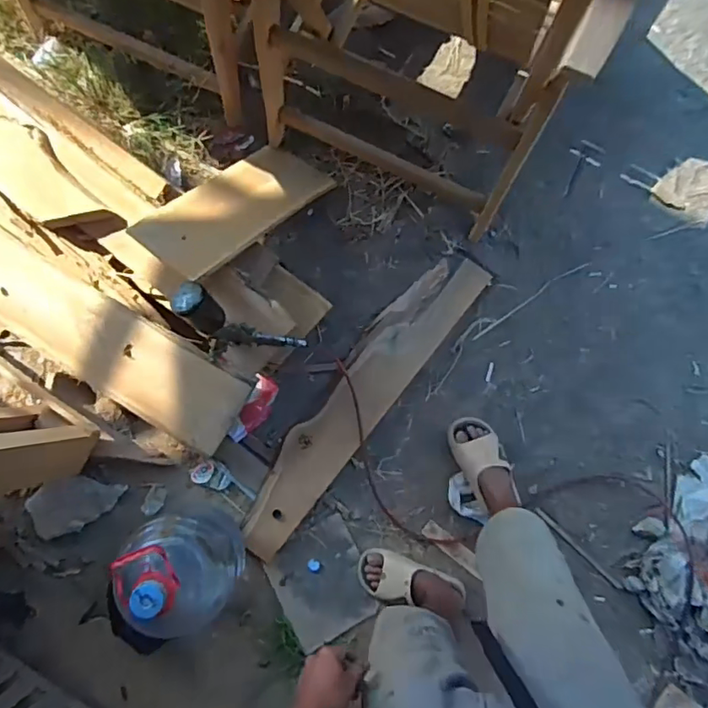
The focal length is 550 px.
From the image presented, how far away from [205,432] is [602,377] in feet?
3.181

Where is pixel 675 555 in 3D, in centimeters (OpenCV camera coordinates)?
(73.4, 46.2, 125.1)

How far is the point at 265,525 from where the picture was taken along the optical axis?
1.275 meters

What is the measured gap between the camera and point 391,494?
1.335m

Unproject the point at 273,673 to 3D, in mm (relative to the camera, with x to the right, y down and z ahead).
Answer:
(-180, 720, 1204)

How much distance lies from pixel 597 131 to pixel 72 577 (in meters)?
1.664

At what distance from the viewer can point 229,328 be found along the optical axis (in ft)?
3.784

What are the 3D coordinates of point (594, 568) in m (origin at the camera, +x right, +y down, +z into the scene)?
(0.571, 0.510, 1.296)

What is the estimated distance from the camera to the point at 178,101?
1346mm

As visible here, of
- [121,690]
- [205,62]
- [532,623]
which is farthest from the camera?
[205,62]

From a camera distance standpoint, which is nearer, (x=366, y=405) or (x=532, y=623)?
(x=532, y=623)

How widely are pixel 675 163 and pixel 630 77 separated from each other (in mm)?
242

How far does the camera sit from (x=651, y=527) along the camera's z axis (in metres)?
1.280

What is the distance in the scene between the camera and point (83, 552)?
1261 mm

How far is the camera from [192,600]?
100.5 centimetres

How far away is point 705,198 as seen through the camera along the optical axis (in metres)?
1.372

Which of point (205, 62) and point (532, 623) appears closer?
point (532, 623)

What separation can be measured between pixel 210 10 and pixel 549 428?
3.941 feet

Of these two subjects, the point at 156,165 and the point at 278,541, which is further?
the point at 156,165

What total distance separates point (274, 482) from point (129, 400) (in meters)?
0.397

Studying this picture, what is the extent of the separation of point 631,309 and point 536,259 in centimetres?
26.0

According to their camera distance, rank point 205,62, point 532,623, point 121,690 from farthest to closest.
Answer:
point 205,62, point 121,690, point 532,623

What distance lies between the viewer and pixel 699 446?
132.2 centimetres
